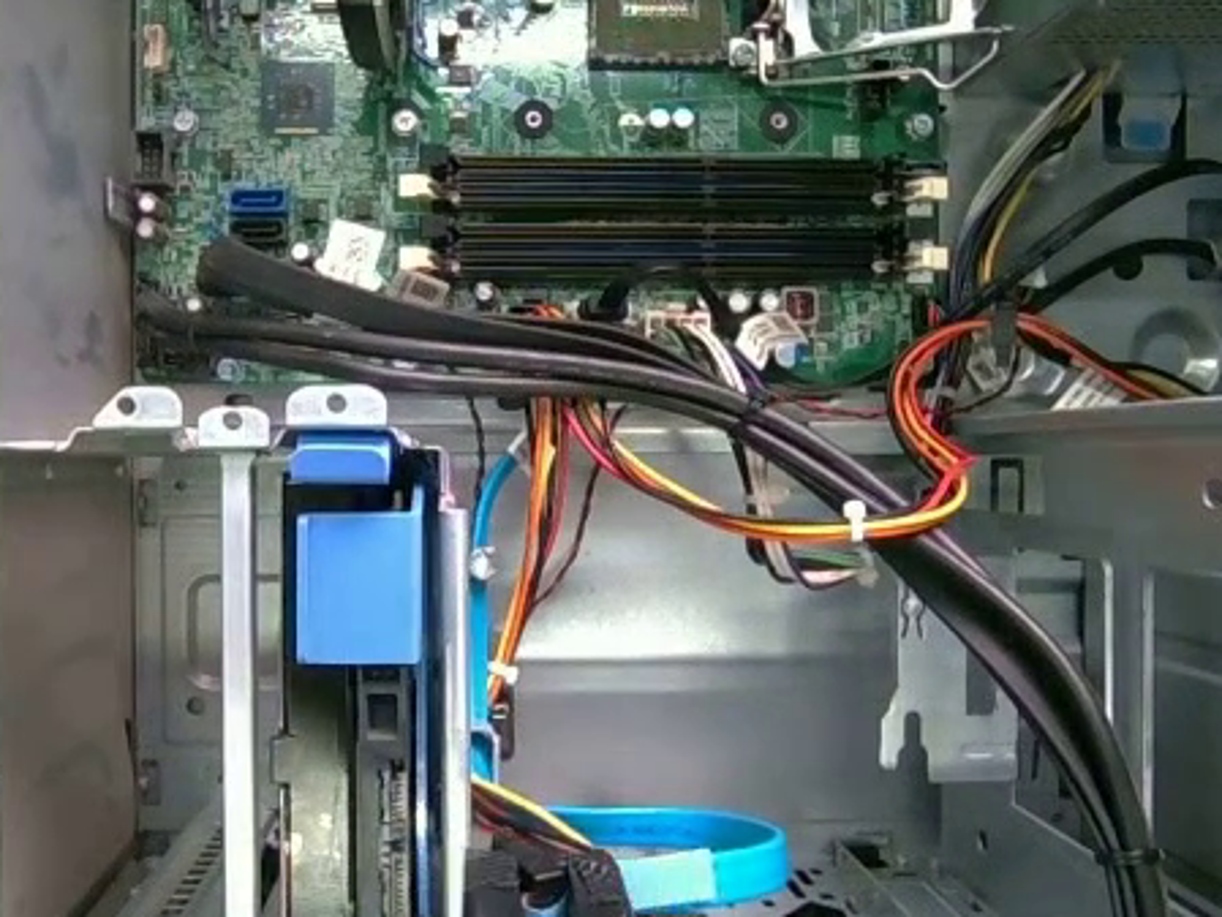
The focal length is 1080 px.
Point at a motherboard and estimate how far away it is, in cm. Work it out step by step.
Position in the image: (477, 55)
Edges: (136, 84), (939, 96)
Size in the image = sqrt((939 - 136)^2 + (96 - 84)^2) = 803 px
Physical size: about 24.3 cm
Depth = focal length * physical size / size in the image = 1080 * 24.3 / 803 = 32.7 cm
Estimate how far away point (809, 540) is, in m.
0.243
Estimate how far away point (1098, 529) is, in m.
0.247
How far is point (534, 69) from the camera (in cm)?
32.4
